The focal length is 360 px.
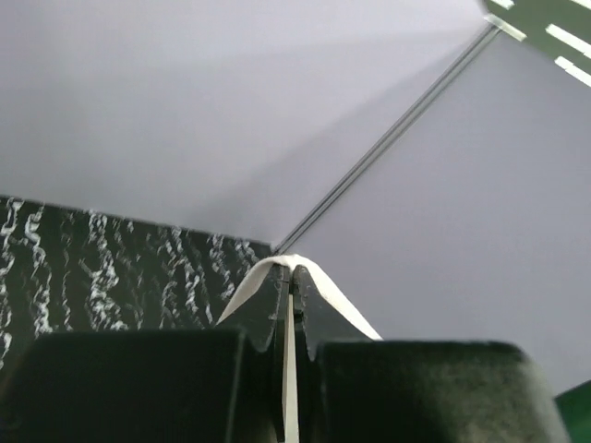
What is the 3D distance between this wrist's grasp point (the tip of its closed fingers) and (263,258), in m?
1.05

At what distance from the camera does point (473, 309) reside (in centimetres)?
87.5

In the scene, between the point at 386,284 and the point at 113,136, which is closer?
the point at 113,136

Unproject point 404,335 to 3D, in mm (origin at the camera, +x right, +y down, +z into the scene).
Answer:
(292, 302, 979)

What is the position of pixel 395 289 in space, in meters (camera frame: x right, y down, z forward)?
(0.279, 0.182, 1.016)

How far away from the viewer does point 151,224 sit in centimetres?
96.5

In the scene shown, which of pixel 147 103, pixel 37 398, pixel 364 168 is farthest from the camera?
pixel 364 168

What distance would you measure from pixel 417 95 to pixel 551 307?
631 millimetres

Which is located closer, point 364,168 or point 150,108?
point 150,108

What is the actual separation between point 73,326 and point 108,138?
1.251ft

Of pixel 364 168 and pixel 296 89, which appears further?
pixel 364 168

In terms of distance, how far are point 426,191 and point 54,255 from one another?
0.91 meters

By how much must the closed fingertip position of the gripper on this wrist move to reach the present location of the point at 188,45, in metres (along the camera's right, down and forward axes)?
(-0.199, -0.353, 0.516)

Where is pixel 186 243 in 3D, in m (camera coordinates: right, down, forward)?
(-0.306, 0.051, 1.003)

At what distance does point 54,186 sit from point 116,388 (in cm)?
93.5

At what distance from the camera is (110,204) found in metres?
0.90

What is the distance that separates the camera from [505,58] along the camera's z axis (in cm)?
91.3

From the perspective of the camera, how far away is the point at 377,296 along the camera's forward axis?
1.05 metres

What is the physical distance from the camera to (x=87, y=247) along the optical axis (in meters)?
0.79

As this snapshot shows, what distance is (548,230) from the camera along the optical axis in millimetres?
798

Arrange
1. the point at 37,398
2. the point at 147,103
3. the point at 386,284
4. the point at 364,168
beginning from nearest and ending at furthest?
the point at 37,398 < the point at 147,103 < the point at 386,284 < the point at 364,168

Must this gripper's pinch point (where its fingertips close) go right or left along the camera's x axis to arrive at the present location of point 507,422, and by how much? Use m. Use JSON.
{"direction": "right", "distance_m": 0.019}

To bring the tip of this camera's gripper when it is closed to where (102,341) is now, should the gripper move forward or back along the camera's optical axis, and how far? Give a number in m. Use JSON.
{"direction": "back", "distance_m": 0.116}

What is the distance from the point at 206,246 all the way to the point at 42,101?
53.3 cm

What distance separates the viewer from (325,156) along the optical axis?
1.06 metres

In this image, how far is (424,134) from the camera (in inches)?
40.58

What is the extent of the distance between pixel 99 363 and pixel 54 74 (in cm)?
76.1
